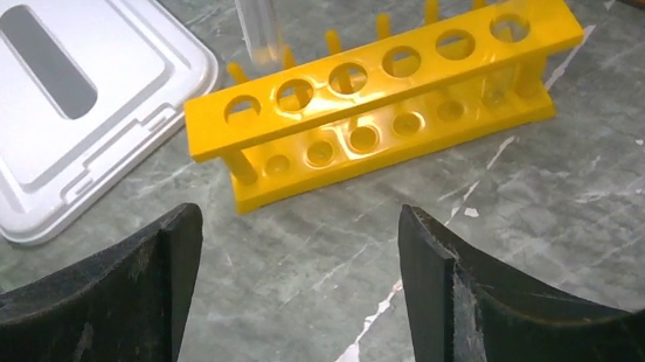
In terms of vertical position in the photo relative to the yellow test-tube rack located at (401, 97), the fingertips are further down.
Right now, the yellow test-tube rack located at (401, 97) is 155 millimeters from the gripper tips.
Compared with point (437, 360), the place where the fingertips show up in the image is higher.
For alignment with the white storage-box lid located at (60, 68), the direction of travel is left.
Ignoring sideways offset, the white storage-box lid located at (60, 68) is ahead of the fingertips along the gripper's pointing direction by 262 millimeters.
